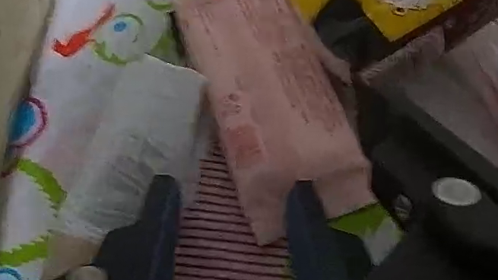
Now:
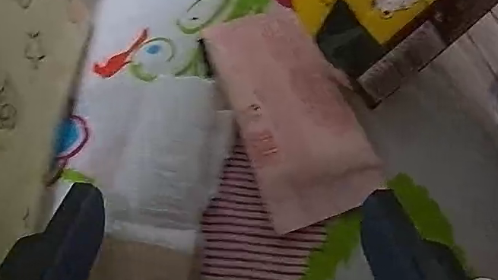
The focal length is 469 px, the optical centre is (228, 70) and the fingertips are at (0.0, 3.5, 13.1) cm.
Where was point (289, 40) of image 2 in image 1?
[272, 20]
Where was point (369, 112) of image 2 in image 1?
[356, 107]
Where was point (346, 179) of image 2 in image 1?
[332, 183]
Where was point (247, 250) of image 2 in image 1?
[224, 258]
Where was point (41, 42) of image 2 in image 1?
out of view
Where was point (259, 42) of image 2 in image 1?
[238, 20]
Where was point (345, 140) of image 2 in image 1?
[333, 139]
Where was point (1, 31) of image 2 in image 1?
out of view
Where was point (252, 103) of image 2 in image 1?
[231, 93]
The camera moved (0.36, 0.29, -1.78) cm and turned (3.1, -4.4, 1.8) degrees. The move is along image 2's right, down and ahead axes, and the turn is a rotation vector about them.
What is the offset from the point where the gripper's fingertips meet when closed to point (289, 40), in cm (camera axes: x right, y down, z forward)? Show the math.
Match in image 1: (272, 20)
Lens distortion: small
With the camera's turn undone = (272, 20) rotated by (-3.1, 4.4, -1.8) degrees = (307, 43)
Parallax in x = 307 − 289 = 18 px
Pixels from centre = 307 − 228 = 79 px
Depth = (focal length × move right − pixels from centre × move ahead) ÷ parallax = (469 × 0.36 − 79 × (-1.78)) ÷ 18 = (168.84 − (-140.62)) ÷ 18 = 309.46 ÷ 18 = 17.2 cm
Right of the camera = (x − centre x) × depth ÷ focal length = (289 − 228) × 17.2 ÷ 469 = 2.2 cm
Down from the camera = (y − centre y) × depth ÷ focal length = (40 − 70) × 17.2 ÷ 469 = -1.1 cm
From the fingertips = (right, down, depth) − fingertips = (2.2, -1.1, 17.2) − (0.0, 3.5, 13.1) = (2.2, -4.6, 4.1) cm
Between the fingers? no
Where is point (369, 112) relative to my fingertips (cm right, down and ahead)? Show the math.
Match in image 1: (356, 107)
Lens distortion: small
With the camera's turn undone = (356, 107) rotated by (-3.1, 4.4, -1.8) degrees = (398, 129)
Parallax in x = 398 − 369 = 29 px
Pixels from centre = 398 − 228 = 170 px
Depth = (focal length × move right − pixels from centre × move ahead) ÷ parallax = (469 × 0.36 − 170 × (-1.78)) ÷ 29 = (168.84 − (-302.6)) ÷ 29 = 471.44 ÷ 29 = 16.3 cm
Right of the camera ≈ 5.1 cm
Down from the camera ≈ 1.5 cm
From the fingertips = (right, down, depth) − fingertips = (5.1, 1.5, 16.3) − (0.0, 3.5, 13.1) = (5.1, -2.0, 3.2) cm
Between the fingers? no
